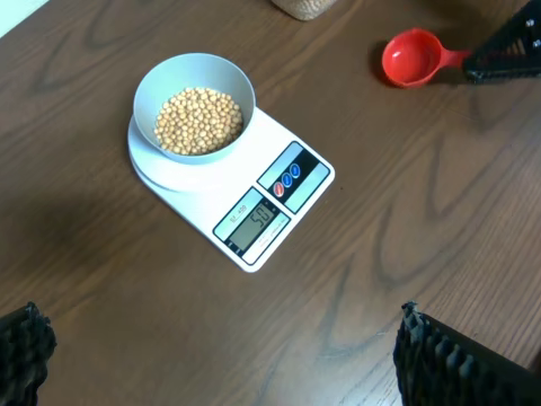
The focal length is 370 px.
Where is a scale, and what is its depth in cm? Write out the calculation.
Pixel: (244, 196)
Edge pixels: (178, 213), (265, 113)
Size in pixels = √((265 − 178)² + (213 − 113)²) = 133 px
Actual size ≈ 15.5 cm
Distance from the camera = focal length × actual size ÷ size in pixels = 370 × 15.5 ÷ 133 = 43.1 cm
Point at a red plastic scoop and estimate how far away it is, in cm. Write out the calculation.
Pixel: (417, 55)
Edge pixels: (411, 29), (433, 74)
Size in pixels = √((433 − 411)² + (74 − 29)²) = 50 px
Actual size ≈ 6.1 cm
Distance from the camera = focal length × actual size ÷ size in pixels = 370 × 6.1 ÷ 50 = 45.1 cm
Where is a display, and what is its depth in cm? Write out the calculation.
Pixel: (259, 219)
Edge pixels: (235, 245), (267, 209)
Size in pixels = √((267 − 235)² + (245 − 209)²) = 48 px
Actual size ≈ 5.2 cm
Distance from the camera = focal length × actual size ÷ size in pixels = 370 × 5.2 ÷ 48 = 40.1 cm
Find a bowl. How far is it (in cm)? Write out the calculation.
Pixel: (192, 69)
Edge pixels: (156, 148), (234, 64)
Size in pixels = √((234 − 156)² + (148 − 64)²) = 115 px
Actual size ≈ 11.8 cm
Distance from the camera = focal length × actual size ÷ size in pixels = 370 × 11.8 ÷ 115 = 38.0 cm
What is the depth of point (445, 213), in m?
0.41
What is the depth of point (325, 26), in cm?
49.9
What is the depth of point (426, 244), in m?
0.40
